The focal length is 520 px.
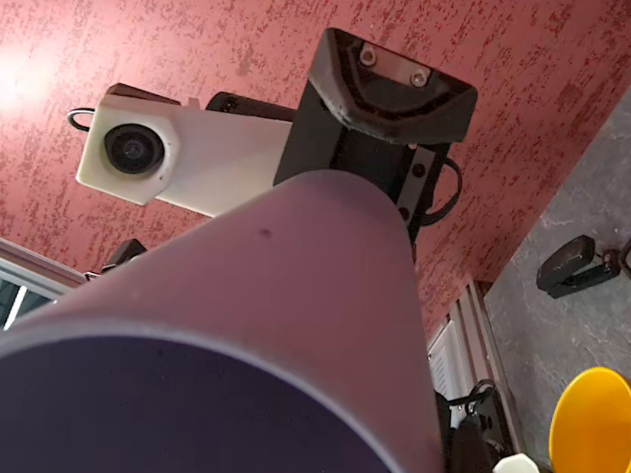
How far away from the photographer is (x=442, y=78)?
18.8 centimetres

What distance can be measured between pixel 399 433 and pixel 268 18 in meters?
0.679

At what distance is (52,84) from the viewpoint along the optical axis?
75.9 cm

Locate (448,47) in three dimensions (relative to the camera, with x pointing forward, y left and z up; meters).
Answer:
(0.664, -0.182, 0.243)

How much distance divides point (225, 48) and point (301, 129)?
1.772 feet

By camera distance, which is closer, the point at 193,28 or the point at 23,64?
the point at 193,28

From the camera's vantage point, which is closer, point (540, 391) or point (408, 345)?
point (408, 345)

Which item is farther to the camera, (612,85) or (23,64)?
(23,64)

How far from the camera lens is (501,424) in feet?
1.936

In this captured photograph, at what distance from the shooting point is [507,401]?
597 mm

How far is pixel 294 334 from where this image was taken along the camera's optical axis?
0.076 metres

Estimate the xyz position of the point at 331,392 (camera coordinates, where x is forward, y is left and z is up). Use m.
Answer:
(0.070, -0.003, -0.018)

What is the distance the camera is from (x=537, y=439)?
53.0 centimetres

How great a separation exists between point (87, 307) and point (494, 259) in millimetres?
796

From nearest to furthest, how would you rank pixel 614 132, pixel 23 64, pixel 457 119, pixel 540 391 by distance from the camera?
pixel 457 119 < pixel 540 391 < pixel 614 132 < pixel 23 64

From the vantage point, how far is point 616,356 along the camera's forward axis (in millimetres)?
460

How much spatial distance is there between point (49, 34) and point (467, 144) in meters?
0.569

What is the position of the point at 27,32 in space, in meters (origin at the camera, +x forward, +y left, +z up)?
(0.732, 0.357, 0.249)

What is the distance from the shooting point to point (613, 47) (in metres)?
0.631

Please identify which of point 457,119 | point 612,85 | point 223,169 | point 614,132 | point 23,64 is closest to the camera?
point 457,119

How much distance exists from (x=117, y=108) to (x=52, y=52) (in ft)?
2.022

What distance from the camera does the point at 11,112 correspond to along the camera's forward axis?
30.88 inches

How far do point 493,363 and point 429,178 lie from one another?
503 millimetres
